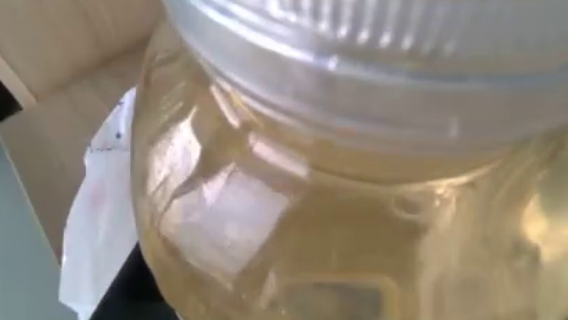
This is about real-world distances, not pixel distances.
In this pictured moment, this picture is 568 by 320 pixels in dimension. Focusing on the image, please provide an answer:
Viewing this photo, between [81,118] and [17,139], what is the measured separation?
0.275ft

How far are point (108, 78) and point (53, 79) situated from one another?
2.97 inches

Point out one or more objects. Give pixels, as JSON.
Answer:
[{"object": "bottle", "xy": [374, 243]}]

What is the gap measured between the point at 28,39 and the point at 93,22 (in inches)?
3.33

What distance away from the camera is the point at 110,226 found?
363 mm

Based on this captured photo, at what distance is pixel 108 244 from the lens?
35.7cm

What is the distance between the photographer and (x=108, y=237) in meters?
0.359

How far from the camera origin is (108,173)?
36.8 cm

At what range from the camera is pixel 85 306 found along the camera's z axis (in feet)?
1.057

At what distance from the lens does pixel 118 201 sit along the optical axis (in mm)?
373

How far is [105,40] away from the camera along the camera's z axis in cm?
65.0

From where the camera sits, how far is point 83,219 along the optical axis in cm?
35.0

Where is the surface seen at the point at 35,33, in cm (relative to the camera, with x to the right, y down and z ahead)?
(-32.4, -16.4, 60.0)

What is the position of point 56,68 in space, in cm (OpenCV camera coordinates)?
(-31.8, -12.7, 64.0)
